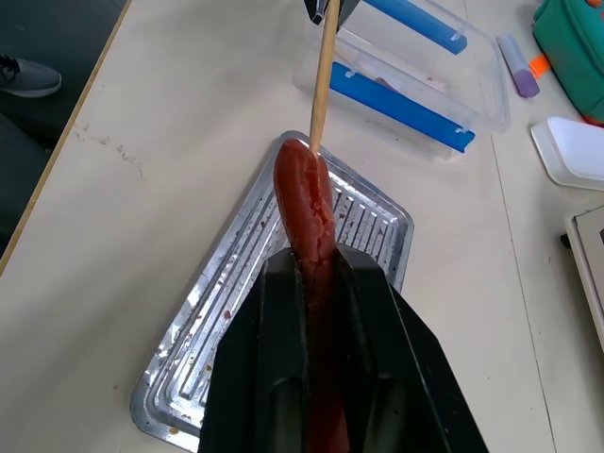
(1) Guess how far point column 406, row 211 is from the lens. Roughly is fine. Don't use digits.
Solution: thirty-three centimetres
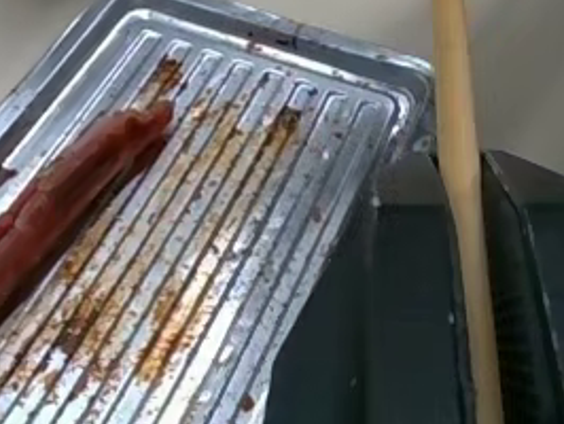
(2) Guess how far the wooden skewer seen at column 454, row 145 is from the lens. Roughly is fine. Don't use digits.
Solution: nine centimetres
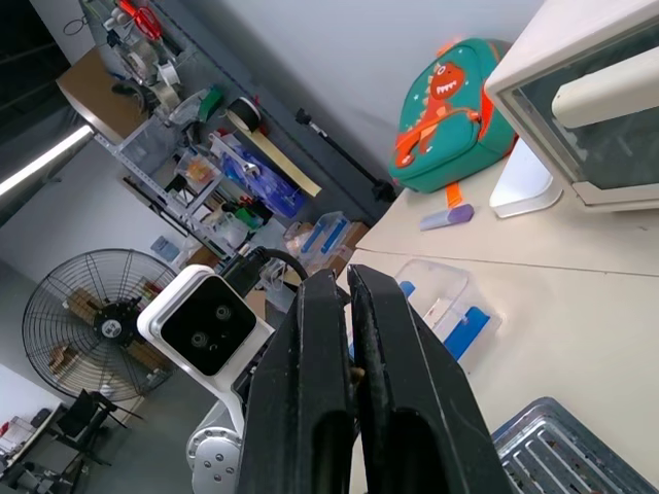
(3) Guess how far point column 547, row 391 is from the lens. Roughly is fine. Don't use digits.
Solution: thirty-three centimetres
